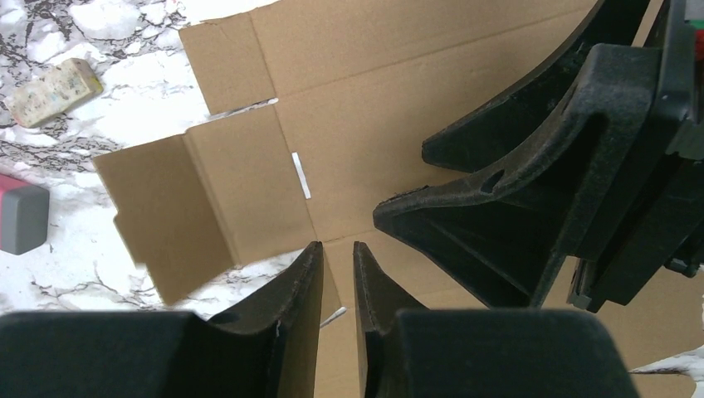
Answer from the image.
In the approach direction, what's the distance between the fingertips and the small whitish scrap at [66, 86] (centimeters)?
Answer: Around 10.0 cm forward.
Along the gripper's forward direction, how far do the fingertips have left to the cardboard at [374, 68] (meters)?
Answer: Approximately 0.102 m.
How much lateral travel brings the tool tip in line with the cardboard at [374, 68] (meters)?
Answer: Looks like 0.019 m right.
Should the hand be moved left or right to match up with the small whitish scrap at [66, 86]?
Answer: That's left.
